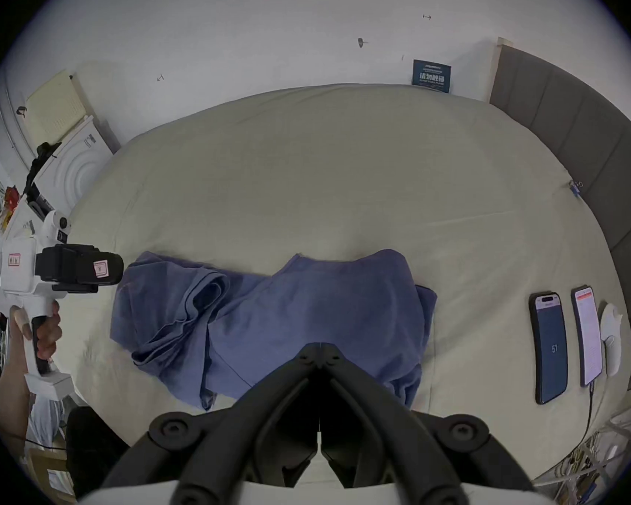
- pixel (319, 156) distance from lens: 14.2 in
- pixel (260, 149) distance from lens: 16.0 in
- pixel (384, 117) distance from lens: 16.9 in
- pixel (267, 110) distance from lens: 21.9 in
- pixel (318, 155) distance from lens: 14.2 in
- pixel (408, 233) distance from lens: 9.9 in
- distance camera to pixel (360, 307): 6.9 in
- pixel (260, 149) distance from pixel (360, 307): 15.3 in
